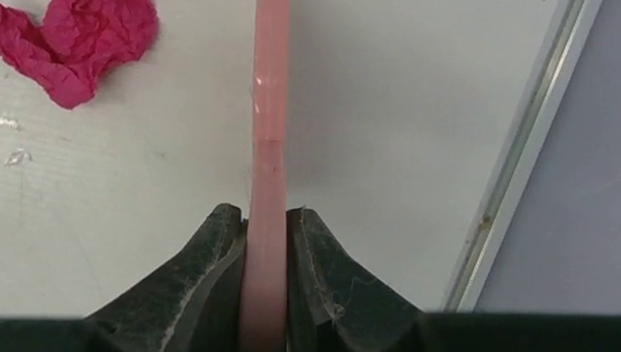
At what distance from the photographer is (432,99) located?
30.4 cm

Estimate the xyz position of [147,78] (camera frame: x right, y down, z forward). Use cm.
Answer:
(-7.6, -4.6, 26.9)

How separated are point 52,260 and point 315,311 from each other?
0.244 metres

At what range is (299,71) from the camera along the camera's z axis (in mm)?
283

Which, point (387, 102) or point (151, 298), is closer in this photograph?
point (151, 298)

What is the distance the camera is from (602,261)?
307 mm

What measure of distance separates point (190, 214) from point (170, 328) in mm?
227

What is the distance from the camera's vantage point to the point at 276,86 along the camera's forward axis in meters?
0.147

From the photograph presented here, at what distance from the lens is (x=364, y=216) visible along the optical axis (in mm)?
317

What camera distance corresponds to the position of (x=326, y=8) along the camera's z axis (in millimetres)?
277

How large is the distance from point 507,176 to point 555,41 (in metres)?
0.077

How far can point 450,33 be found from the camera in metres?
0.295

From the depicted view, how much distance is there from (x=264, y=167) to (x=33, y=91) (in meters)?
0.173

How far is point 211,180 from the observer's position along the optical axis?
0.956ft

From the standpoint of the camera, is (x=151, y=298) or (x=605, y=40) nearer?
(x=151, y=298)

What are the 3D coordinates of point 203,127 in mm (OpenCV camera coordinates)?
(-52, -24, 282)

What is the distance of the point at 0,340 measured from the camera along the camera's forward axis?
0.031 metres

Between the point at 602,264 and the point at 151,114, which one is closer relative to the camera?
the point at 151,114

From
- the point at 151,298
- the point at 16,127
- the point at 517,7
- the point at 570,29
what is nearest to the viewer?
the point at 151,298

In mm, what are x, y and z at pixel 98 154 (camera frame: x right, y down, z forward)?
(-101, -10, 275)

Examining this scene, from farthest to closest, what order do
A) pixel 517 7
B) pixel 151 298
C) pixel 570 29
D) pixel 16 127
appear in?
pixel 570 29 → pixel 517 7 → pixel 16 127 → pixel 151 298

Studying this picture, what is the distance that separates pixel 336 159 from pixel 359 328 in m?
0.231

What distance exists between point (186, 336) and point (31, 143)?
232 millimetres
